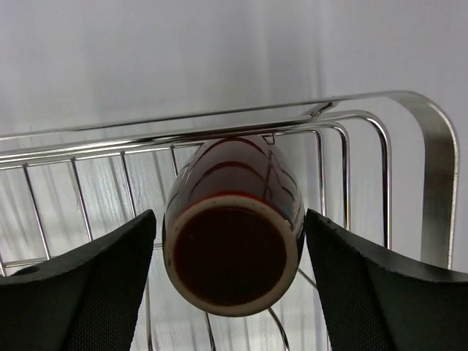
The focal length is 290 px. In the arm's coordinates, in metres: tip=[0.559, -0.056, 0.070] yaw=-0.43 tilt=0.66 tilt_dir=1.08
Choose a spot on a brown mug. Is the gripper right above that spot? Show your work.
Brown mug: at (235, 183)
Spot straight below the gripper: (228, 216)
Offset right in the picture ≈ 0.001 m
Offset up in the picture ≈ 0.030 m
Picture right, in the arm's axes = (cos(yaw), sin(yaw)) = (cos(-0.43), sin(-0.43)) = (0.909, -0.417)
Picture up, in the arm's axes = (-sin(yaw), cos(yaw)) = (0.417, 0.909)
Move = offset right × picture right + offset up × picture up = 0.001 × (0.909, -0.417) + 0.030 × (0.417, 0.909) = (0.013, 0.027) m
Goal = tip + move = (0.559, -0.056) + (0.013, 0.027) = (0.572, -0.029) m
Length of the move = √(0.013² + 0.027²) = 0.030 m
Lined up (within 0.02 m)? 0.030 ≥ 0.02, so no
